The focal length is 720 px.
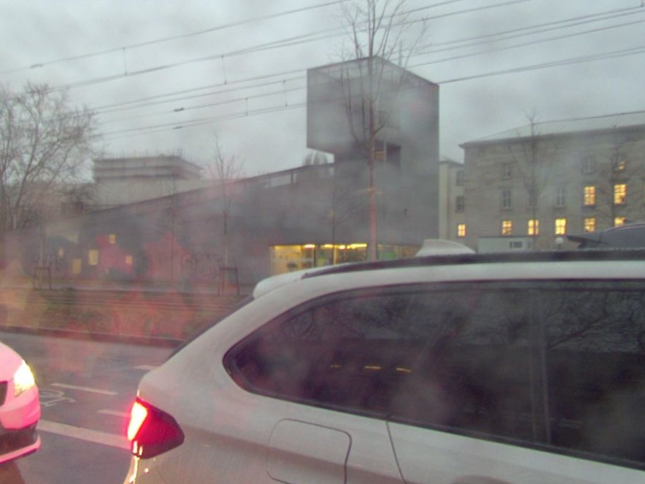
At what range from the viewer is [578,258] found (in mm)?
2021

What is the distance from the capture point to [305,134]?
151 feet

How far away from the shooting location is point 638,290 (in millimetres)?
1944

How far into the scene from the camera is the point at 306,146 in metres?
46.2

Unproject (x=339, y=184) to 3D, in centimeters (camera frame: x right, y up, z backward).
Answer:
(85, 339, -4505)

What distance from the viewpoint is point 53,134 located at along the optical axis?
244ft

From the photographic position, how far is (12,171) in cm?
6854

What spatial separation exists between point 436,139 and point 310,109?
33.0 ft

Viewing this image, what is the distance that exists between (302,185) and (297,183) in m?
0.36

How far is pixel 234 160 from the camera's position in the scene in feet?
83.8

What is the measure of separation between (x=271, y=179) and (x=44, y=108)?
3953cm

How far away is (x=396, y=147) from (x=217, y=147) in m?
22.5

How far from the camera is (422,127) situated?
49823 mm

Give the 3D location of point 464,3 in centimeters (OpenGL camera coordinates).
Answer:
(36, 61, -203)

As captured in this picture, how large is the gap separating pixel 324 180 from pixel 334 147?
2.08 meters

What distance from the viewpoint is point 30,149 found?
224 ft

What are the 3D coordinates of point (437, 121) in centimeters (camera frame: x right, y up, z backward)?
(751, 797, -5217)
